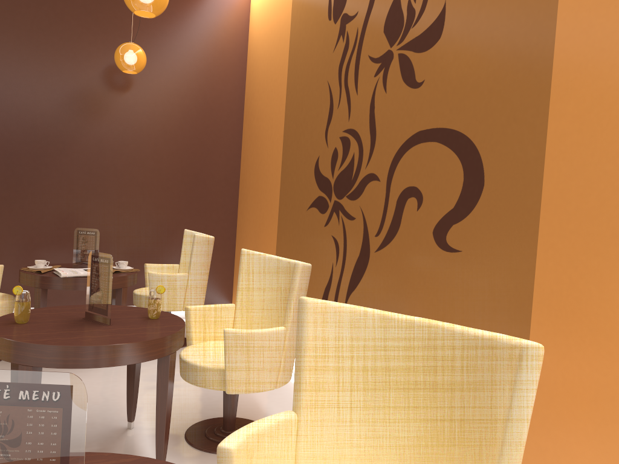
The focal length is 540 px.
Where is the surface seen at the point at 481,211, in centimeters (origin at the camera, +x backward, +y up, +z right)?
(-230, 9, 74)

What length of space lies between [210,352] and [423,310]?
1.18m

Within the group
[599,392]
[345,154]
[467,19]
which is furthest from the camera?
[345,154]

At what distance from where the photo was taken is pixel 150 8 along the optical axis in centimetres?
347

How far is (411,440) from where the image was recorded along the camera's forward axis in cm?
157

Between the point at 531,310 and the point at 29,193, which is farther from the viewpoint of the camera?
the point at 29,193

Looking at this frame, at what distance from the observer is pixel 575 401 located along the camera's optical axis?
1811mm

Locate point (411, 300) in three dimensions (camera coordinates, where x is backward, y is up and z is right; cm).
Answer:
(-277, -35, 53)

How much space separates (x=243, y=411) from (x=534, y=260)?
210cm

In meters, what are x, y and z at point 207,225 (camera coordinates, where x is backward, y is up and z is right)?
(-6.16, 0.07, -1.18)

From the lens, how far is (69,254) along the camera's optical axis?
5.59 m

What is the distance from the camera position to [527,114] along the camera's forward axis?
2080 millimetres

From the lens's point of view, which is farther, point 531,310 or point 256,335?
point 256,335

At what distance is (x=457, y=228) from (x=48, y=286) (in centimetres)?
296

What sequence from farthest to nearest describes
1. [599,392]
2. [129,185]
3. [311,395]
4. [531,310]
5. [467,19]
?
1. [129,185]
2. [467,19]
3. [531,310]
4. [599,392]
5. [311,395]

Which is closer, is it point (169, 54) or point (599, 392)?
point (599, 392)

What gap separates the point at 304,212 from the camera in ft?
14.0

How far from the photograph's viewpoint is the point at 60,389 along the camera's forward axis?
0.82 m

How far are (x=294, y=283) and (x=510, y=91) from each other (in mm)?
1347

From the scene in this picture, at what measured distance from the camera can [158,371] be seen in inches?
96.9

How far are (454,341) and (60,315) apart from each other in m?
2.02

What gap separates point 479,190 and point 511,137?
270 mm

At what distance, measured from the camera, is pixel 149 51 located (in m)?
5.79
